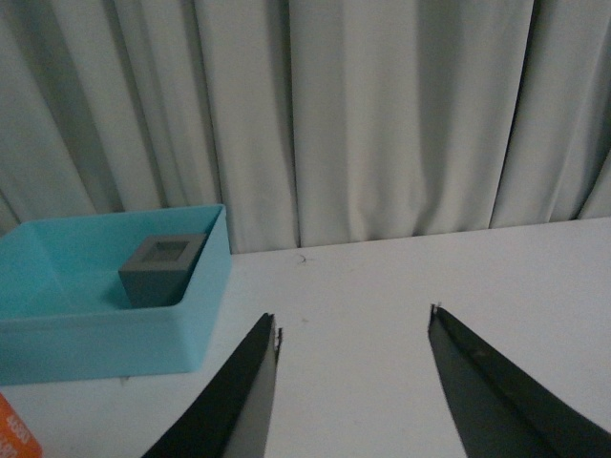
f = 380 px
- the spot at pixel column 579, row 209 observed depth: 63.4 centimeters.
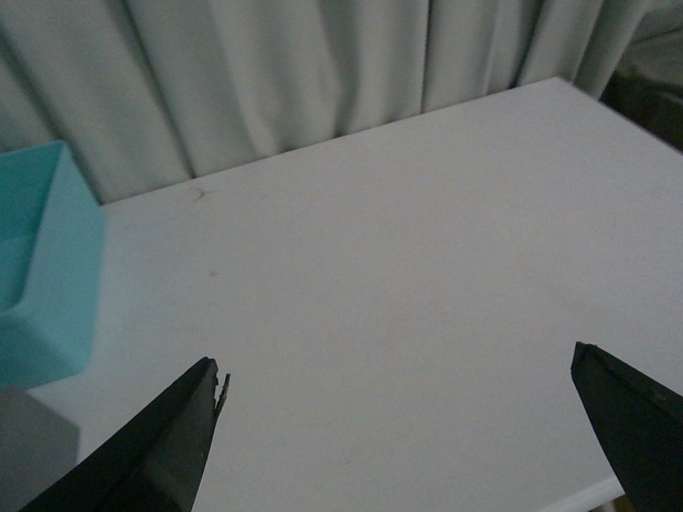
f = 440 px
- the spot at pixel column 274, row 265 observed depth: 45.4 centimeters.
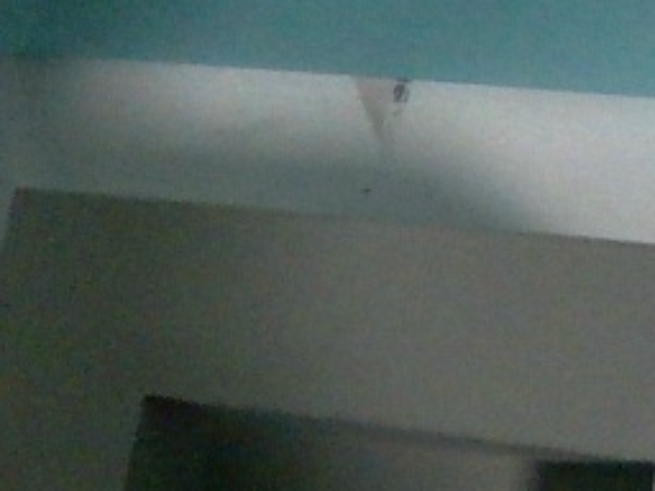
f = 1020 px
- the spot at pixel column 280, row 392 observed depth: 9.6 centimeters.
